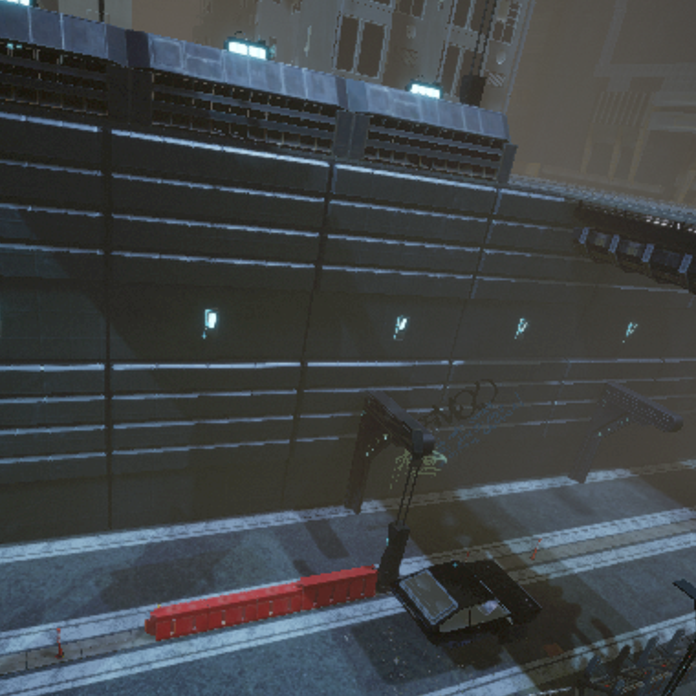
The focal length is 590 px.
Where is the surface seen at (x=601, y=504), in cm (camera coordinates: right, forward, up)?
(1132, 2583, -712)

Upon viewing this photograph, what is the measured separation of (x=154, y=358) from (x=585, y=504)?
19.4 meters

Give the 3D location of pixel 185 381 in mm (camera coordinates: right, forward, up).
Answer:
(-4911, 17564, -1112)

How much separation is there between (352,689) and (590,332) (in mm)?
17431

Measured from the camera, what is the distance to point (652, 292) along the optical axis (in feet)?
83.4

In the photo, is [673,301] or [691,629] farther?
[673,301]

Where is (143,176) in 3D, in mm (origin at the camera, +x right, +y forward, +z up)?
(-5144, 15334, 4156)

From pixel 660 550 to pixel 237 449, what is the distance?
685 inches

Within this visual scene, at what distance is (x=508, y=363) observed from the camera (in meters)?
23.3

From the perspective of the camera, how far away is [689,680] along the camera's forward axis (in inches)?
644

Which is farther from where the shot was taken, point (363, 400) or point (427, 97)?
point (363, 400)

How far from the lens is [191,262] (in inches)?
649

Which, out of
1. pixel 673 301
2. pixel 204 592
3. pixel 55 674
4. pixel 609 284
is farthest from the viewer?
pixel 673 301

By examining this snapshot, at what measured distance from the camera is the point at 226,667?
46.2 ft

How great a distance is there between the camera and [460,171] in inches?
782

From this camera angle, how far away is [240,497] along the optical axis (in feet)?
66.3

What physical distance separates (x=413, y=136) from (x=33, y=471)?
1491 centimetres

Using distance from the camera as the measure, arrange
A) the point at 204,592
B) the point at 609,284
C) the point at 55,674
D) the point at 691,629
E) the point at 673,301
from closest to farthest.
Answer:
the point at 55,674 < the point at 204,592 < the point at 691,629 < the point at 609,284 < the point at 673,301

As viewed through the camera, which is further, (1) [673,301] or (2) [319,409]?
(1) [673,301]

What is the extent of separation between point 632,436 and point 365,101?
21101mm

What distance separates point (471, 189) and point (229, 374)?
9.62 metres

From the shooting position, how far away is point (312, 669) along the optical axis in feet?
47.6

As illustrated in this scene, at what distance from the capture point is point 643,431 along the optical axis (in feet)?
96.9
